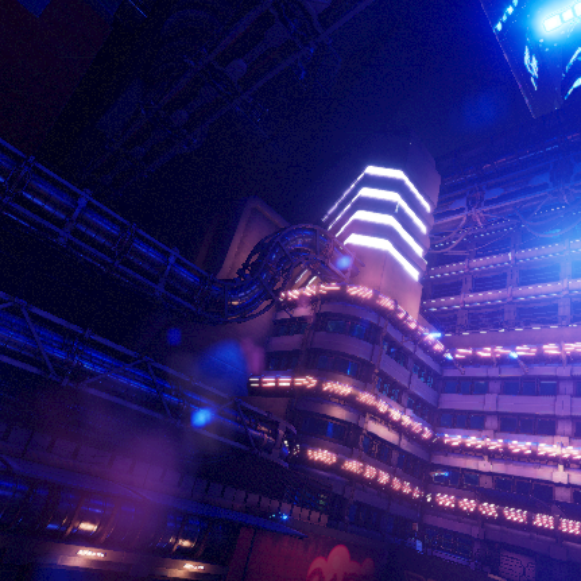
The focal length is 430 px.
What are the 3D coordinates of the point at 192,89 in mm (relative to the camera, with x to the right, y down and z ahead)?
(-4995, -10020, 22760)

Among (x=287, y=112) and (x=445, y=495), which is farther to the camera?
(x=287, y=112)

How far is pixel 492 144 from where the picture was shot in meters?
46.8

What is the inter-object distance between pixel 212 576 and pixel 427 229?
1367 inches

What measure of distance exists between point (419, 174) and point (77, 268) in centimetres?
3281

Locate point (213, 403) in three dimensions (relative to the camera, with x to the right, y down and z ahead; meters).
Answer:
(-3.81, 5.67, 20.86)

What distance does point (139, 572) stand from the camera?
1721cm

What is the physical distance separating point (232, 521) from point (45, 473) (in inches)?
282

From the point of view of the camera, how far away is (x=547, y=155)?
45271 millimetres

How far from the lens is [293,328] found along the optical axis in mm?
35796

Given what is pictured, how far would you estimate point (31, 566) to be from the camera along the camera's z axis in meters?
14.9

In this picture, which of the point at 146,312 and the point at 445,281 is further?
the point at 445,281

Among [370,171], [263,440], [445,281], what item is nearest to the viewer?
[263,440]

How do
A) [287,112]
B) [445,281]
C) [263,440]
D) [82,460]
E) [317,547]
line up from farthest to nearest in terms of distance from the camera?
[287,112], [445,281], [317,547], [263,440], [82,460]

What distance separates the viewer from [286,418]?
2967 centimetres

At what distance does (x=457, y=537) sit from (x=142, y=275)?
2942 cm

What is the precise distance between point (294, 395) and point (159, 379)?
535 inches

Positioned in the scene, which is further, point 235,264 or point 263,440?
point 235,264

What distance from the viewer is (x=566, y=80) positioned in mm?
82408

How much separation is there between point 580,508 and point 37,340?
30191 millimetres

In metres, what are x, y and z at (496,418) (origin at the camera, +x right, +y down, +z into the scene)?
(16.32, 10.26, 33.64)

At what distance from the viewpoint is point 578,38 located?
273ft

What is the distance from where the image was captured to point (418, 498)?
32.6m
